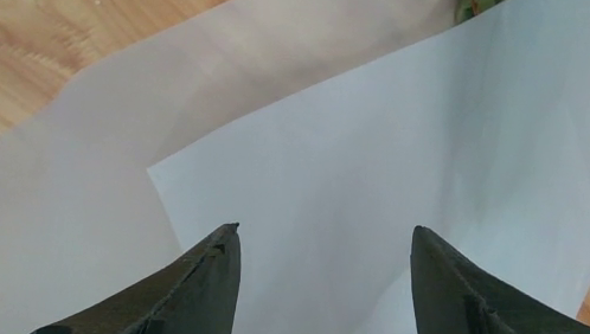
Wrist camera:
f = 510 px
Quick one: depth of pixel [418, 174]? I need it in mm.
It's roughly 348 mm from the lens.
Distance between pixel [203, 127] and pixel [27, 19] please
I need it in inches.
The distance is about 4.3 in.
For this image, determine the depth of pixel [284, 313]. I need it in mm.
Estimated at 333 mm.
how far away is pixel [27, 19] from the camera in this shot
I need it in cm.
Depth: 28.8 cm.
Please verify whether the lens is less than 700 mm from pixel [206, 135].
yes
